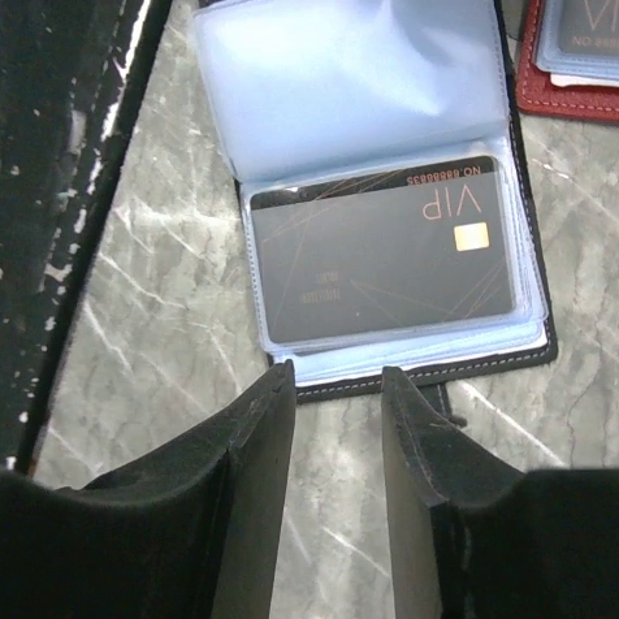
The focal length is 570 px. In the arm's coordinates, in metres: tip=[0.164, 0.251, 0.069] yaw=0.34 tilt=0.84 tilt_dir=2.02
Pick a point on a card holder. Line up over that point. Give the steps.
Card holder: at (359, 85)
Spot straight below the gripper: (358, 356)
Gap right in the picture: about 0.000 m
Gap up in the picture: about 0.093 m
Picture right, in the arm's axes = (cos(yaw), sin(yaw)) = (cos(0.34), sin(0.34)) = (0.943, 0.333)
Picture up, in the arm's axes = (-sin(yaw), cos(yaw)) = (-0.333, 0.943)
Move = gap right * picture right + gap up * picture up = 0.000 * (0.943, 0.333) + 0.093 * (-0.333, 0.943) = (-0.031, 0.088) m
New position = tip + move = (0.164, 0.251) + (-0.031, 0.088) = (0.133, 0.339) m
Length of the move = sqrt((-0.031)^2 + 0.088^2) = 0.093 m
Lined up already (within 0.02 m)? 0.093 >= 0.02, so no
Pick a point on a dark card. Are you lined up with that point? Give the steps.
Dark card: at (381, 243)
Spot straight below the gripper: (358, 356)
Gap right in the picture: about 0.008 m
Gap up in the picture: about 0.040 m
Picture right, in the arm's axes = (cos(yaw), sin(yaw)) = (cos(0.34), sin(0.34)) = (0.943, 0.333)
Picture up, in the arm's axes = (-sin(yaw), cos(yaw)) = (-0.333, 0.943)
Move = gap right * picture right + gap up * picture up = 0.008 * (0.943, 0.333) + 0.040 * (-0.333, 0.943) = (-0.006, 0.040) m
New position = tip + move = (0.164, 0.251) + (-0.006, 0.040) = (0.158, 0.291) m
Length of the move = sqrt((-0.006)^2 + 0.040^2) = 0.040 m
Lined up (within 0.02 m)? 0.040 >= 0.02, so no
